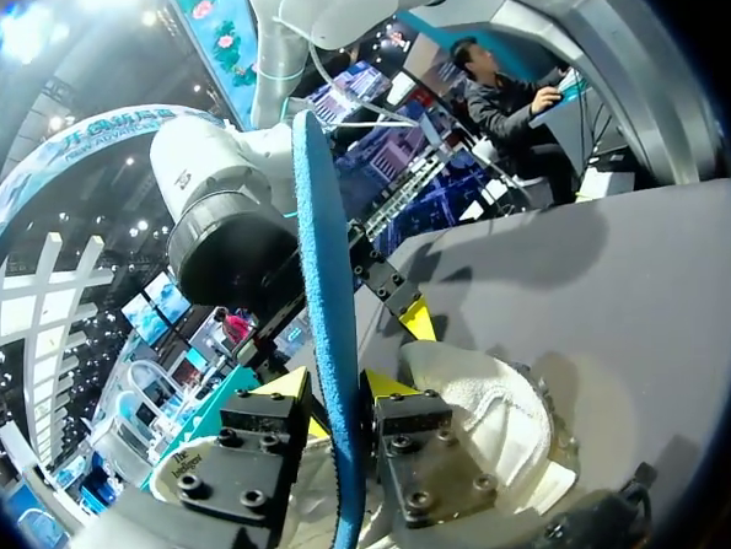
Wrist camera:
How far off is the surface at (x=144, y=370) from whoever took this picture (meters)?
The camera is 4.097m from the surface at (x=144, y=370).
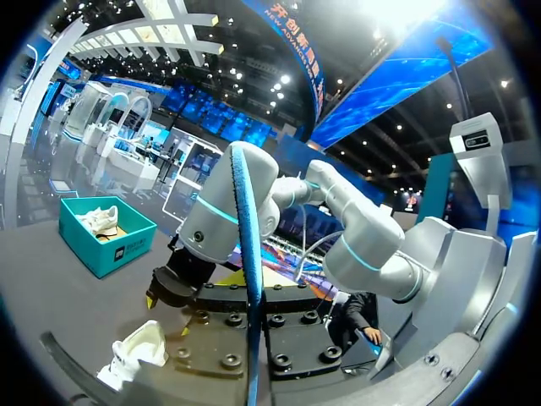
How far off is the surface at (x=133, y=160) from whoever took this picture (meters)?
The camera is 3.951m from the surface at (x=133, y=160).
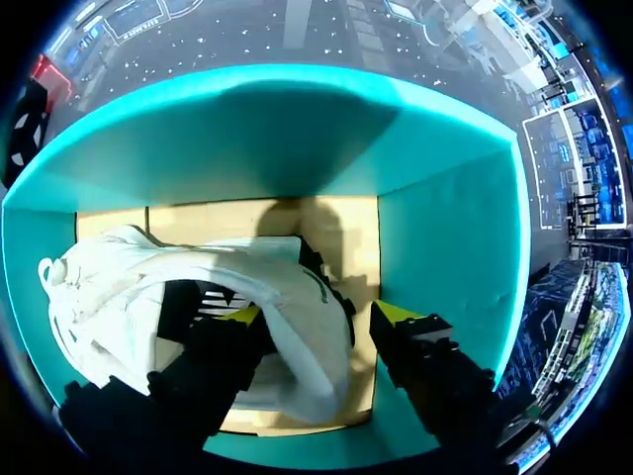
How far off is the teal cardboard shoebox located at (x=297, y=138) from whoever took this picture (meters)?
The camera is 0.062m from the teal cardboard shoebox located at (x=297, y=138).
